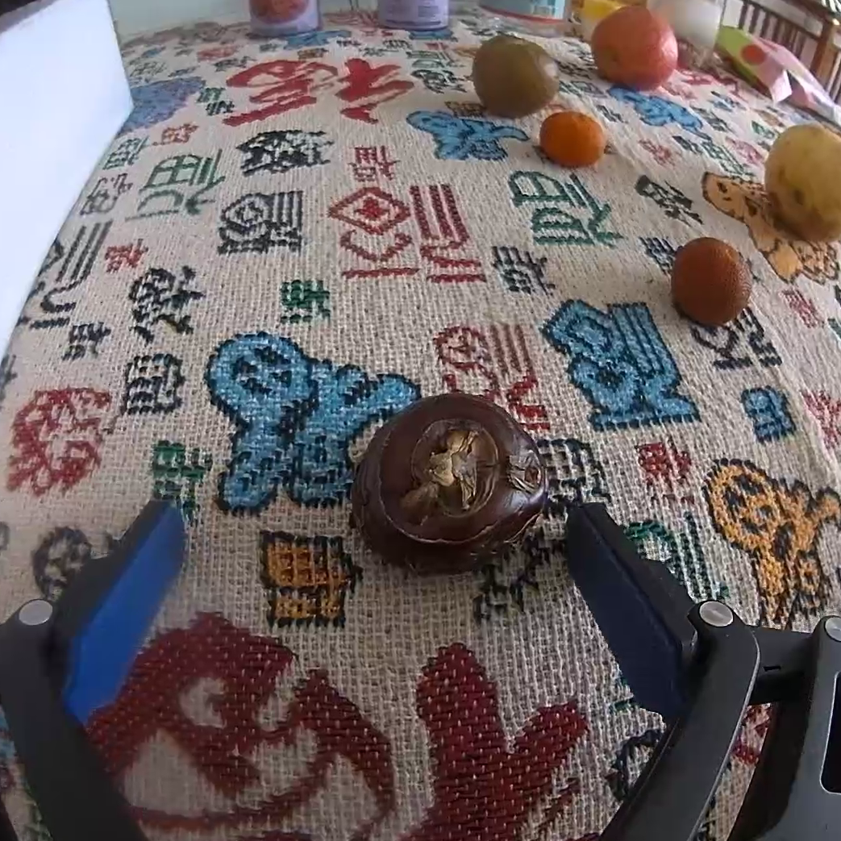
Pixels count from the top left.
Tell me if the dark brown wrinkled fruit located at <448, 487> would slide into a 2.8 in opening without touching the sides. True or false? True
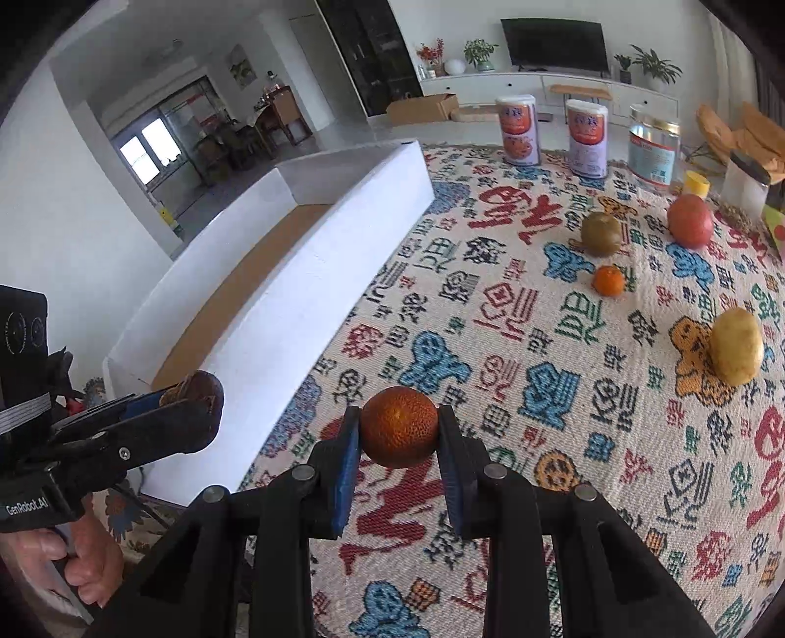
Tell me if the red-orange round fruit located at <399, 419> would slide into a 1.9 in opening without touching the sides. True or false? True
